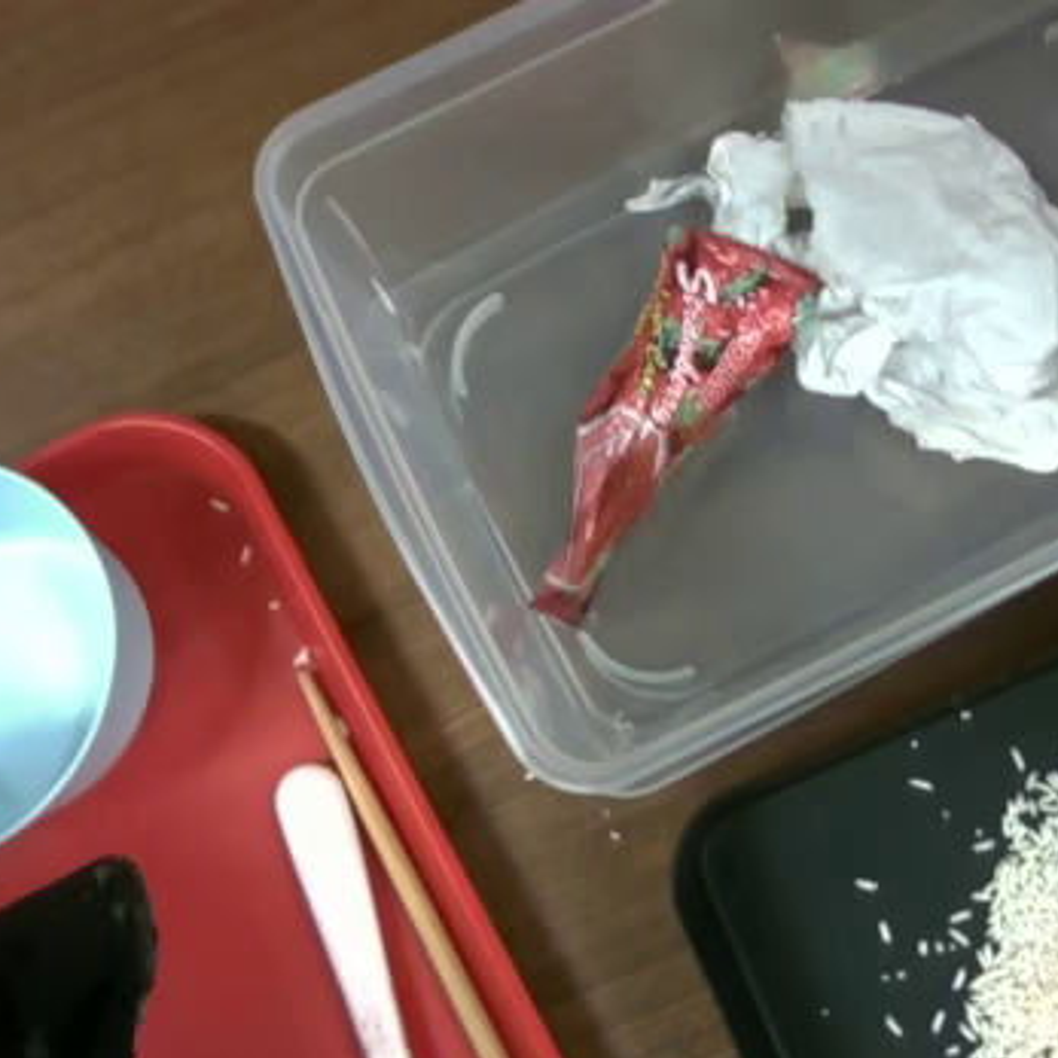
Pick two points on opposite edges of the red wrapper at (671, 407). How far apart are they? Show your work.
Actual size ≈ 13.3 cm
Opposite edges: (564, 619), (753, 247)
Size in pixels = sqrt((753 - 564)^2 + (619 - 247)^2) = 417 px
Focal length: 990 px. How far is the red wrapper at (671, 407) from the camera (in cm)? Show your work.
Distance from the camera = focal length * actual size / size in pixels = 990 * 13.3 / 417 = 31.6 cm
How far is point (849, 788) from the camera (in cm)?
31.0
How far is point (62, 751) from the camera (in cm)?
32.0
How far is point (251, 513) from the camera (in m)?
0.33
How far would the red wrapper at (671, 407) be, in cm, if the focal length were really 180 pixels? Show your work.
Distance from the camera = focal length * actual size / size in pixels = 180 * 13.3 / 417 = 5.7 cm
